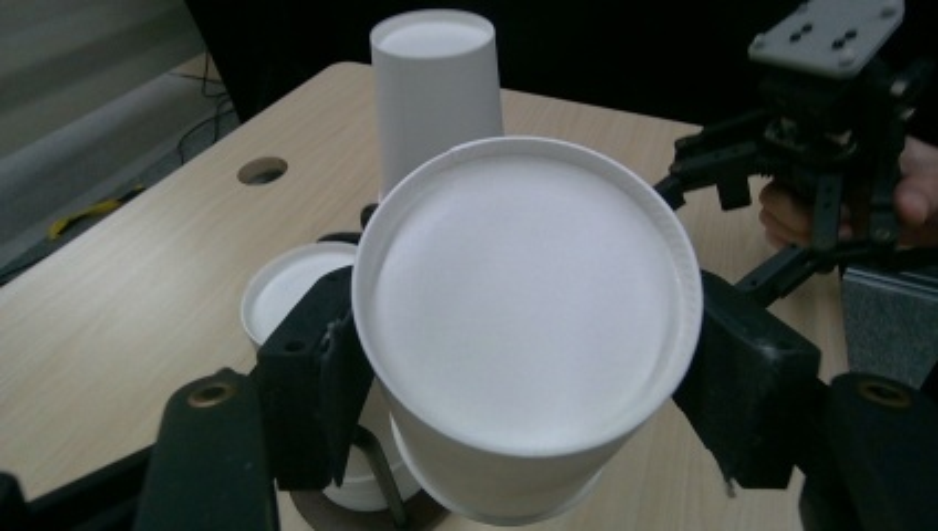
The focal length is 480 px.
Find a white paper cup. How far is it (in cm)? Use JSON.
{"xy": [434, 56], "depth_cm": 19.0}
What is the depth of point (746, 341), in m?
0.07
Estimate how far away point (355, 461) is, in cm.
20.8
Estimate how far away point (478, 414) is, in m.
0.07
